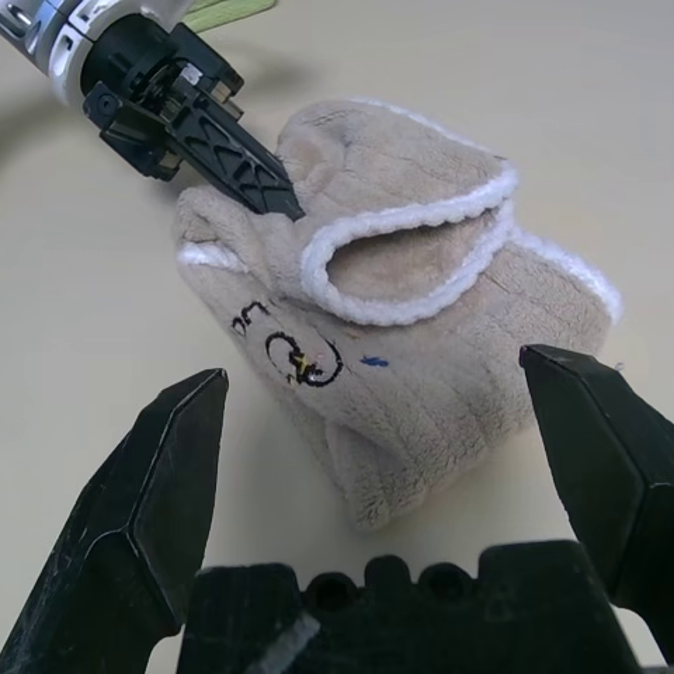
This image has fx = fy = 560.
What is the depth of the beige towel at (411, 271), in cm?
22.4
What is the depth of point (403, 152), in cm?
23.3
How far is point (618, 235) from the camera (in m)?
0.256
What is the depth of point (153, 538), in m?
0.081
